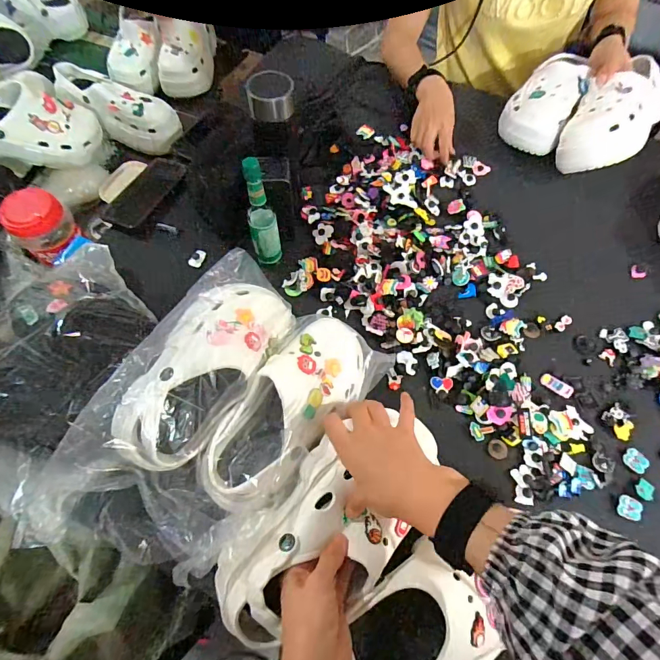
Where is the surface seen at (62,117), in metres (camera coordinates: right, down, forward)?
(-0.502, -0.398, 0.743)

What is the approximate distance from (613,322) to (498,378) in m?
0.23

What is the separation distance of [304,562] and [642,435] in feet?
1.50

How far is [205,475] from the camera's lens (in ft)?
1.32

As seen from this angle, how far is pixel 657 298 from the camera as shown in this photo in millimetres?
607

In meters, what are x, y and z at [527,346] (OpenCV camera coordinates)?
(0.280, 0.023, 0.562)

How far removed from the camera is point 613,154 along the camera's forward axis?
0.63 meters

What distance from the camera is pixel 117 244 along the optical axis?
60.0cm

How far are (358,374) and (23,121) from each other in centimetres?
74.6

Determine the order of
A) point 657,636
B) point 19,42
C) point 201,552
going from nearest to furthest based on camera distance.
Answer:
point 657,636, point 201,552, point 19,42

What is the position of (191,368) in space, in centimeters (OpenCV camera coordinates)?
(-14.4, 4.0, 41.2)

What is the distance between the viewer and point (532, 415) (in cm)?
51.3

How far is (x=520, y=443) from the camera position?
50.2 centimetres

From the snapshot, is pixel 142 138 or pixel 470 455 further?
pixel 142 138

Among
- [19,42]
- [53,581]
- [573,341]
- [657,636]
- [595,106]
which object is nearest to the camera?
[657,636]

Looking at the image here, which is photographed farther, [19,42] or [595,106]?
[19,42]

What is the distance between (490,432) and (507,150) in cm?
52.4

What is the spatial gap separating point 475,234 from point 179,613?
39.43 inches

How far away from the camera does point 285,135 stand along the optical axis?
2.287 ft

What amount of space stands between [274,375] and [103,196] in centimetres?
53.8

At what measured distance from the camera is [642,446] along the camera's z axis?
0.50 meters

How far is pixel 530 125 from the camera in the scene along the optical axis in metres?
0.68

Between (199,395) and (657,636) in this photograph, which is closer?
(657,636)
